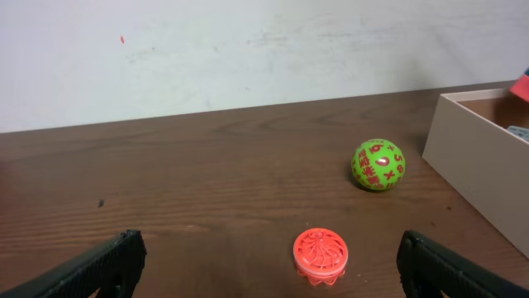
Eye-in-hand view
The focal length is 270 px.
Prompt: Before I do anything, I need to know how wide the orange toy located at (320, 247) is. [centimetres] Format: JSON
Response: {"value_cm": 5.0}

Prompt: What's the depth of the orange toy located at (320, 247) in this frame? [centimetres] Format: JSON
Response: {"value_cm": 26.0}

